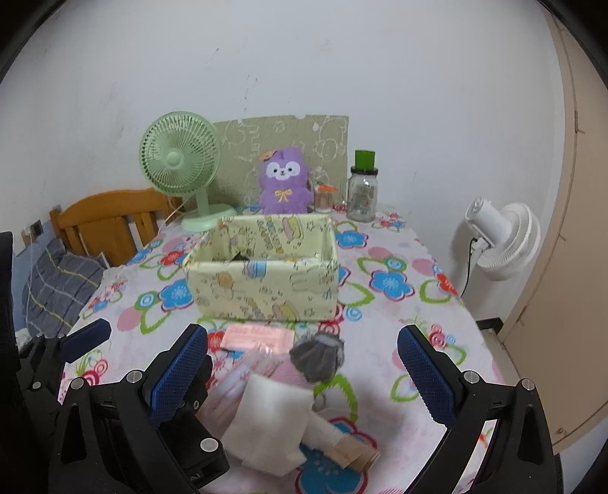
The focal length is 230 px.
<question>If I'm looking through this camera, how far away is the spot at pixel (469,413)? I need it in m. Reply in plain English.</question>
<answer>Relative to the camera, the spot at pixel (469,413) sits at a depth of 0.045 metres.</answer>
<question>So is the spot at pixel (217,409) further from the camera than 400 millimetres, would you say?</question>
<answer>No.</answer>
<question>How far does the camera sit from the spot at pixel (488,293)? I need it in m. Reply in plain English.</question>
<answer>The distance from the camera to the spot at pixel (488,293) is 0.917 metres.</answer>
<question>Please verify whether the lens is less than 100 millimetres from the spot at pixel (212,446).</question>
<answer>Yes.</answer>
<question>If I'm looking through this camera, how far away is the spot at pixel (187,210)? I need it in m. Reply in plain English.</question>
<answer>In this image, the depth of the spot at pixel (187,210) is roughly 0.748 metres.</answer>
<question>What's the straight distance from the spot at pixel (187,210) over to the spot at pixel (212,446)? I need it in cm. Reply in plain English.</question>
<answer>A string stretched from the spot at pixel (187,210) to the spot at pixel (212,446) would measure 82.0 centimetres.</answer>
